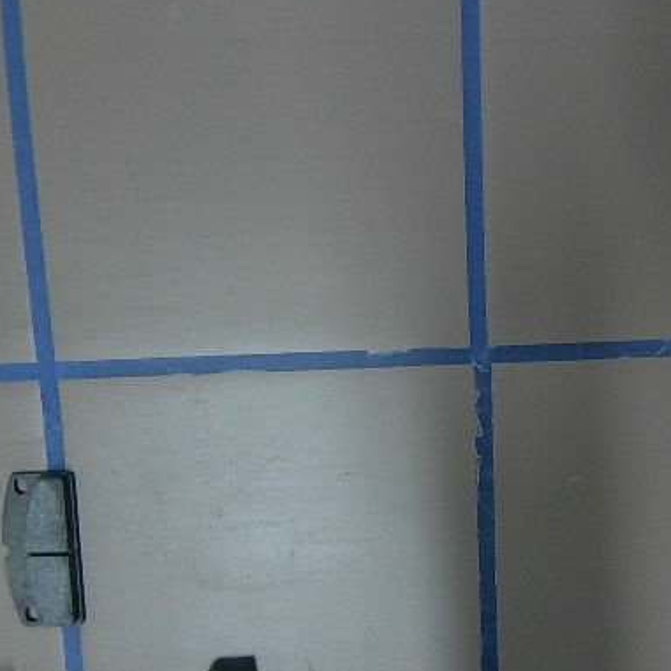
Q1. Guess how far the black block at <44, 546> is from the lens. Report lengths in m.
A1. 0.456 m

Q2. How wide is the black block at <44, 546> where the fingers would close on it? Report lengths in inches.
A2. 1.7 in

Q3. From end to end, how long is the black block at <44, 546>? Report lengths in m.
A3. 0.089 m

